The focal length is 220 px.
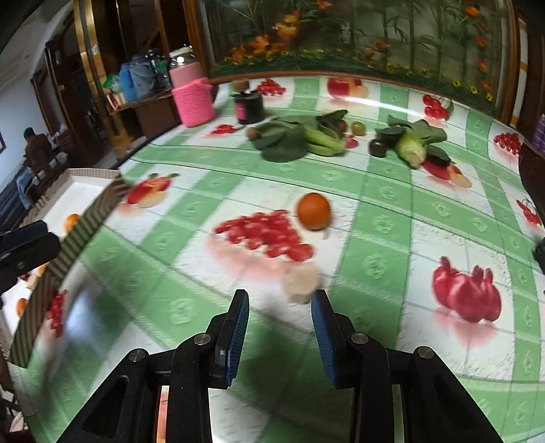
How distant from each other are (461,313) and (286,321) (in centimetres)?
14.6

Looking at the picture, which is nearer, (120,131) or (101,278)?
(101,278)

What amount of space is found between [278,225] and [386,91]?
389mm

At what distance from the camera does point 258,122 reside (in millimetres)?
407

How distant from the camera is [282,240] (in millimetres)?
193

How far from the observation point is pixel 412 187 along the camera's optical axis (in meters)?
0.230

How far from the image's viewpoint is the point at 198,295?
0.164m

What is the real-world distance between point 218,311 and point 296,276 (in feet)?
0.210

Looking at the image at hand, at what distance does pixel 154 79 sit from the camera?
3.823 feet

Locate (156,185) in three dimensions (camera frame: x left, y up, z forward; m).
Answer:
(0.168, 0.055, 0.291)

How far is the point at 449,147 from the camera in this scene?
306mm

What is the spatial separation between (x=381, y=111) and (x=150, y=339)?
509 millimetres

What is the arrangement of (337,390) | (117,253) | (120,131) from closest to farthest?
1. (337,390)
2. (117,253)
3. (120,131)

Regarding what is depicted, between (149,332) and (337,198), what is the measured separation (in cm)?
21.5

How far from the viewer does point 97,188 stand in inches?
12.13

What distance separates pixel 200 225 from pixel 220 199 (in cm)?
4.2

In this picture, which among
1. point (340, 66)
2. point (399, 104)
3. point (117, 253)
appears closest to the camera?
point (117, 253)

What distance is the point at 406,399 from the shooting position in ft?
0.153

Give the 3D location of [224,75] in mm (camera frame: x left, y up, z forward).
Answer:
(297, 920, 1162)

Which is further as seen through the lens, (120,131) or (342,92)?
(120,131)

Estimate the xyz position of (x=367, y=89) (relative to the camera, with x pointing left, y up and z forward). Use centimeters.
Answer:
(-19.5, 28.0, 37.7)

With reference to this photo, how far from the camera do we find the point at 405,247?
172 mm

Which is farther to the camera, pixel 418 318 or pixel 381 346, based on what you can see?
pixel 418 318
